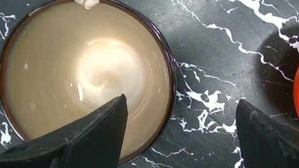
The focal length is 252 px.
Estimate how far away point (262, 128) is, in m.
0.098
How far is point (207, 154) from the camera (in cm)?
24.9
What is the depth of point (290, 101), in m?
0.245
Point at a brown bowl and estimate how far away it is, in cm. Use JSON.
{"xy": [86, 70], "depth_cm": 19.4}
